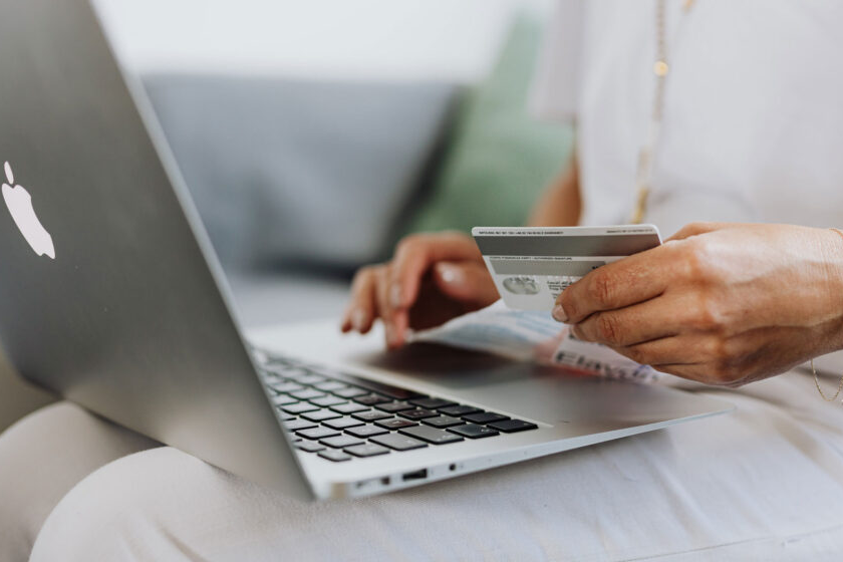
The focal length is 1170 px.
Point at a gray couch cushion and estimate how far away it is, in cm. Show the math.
Location: (301, 162)
Endpoints: (175, 156), (425, 168)
Size in the image = √((425 - 175)² + (168 - 156)²) = 250 px
True size ≈ 28.1 cm
Distance from the camera = focal length × true size / size in the image = 1170 × 28.1 / 250 = 131.5 cm
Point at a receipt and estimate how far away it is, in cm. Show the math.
Location: (535, 343)
Endpoints: (415, 333), (662, 376)
Size in the image = √((662 - 415)² + (376 - 333)²) = 251 px
True size ≈ 13.7 cm
Distance from the camera = focal length × true size / size in the image = 1170 × 13.7 / 251 = 63.9 cm
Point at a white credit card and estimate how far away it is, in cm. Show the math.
Location: (554, 258)
Endpoints: (489, 269), (659, 238)
Size in the image = √((659 - 489)² + (269 - 238)²) = 173 px
True size ≈ 7.9 cm
Distance from the camera = focal length × true size / size in the image = 1170 × 7.9 / 173 = 53.4 cm
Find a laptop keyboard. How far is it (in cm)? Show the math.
Location: (369, 414)
Endpoints: (271, 398), (536, 427)
Size in the image = √((536 - 271)² + (427 - 398)²) = 267 px
True size ≈ 12.4 cm
Distance from the camera = focal length × true size / size in the image = 1170 × 12.4 / 267 = 54.3 cm
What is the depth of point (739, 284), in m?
0.512
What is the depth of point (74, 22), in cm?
43.3
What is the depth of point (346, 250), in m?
1.351
